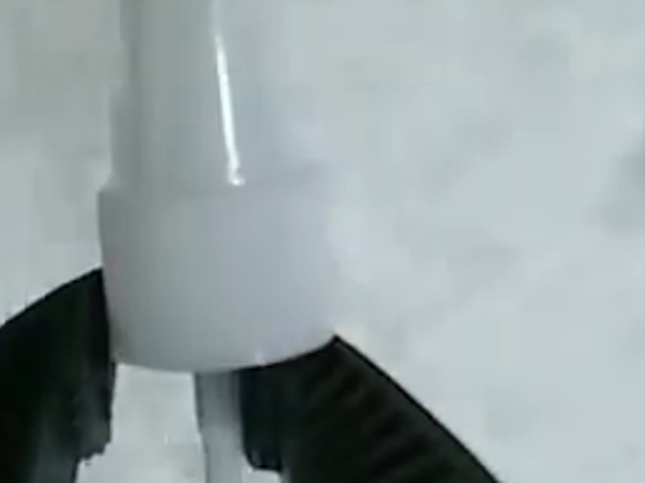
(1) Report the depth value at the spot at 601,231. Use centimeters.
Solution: 22.4 cm.
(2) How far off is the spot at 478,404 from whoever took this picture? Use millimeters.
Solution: 239 mm.
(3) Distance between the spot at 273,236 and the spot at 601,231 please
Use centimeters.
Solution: 11.6 cm.
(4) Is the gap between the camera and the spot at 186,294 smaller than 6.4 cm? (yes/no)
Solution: No.
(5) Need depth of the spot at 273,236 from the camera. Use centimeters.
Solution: 12.4 cm.
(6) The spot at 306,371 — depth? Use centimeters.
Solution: 12.4 cm.
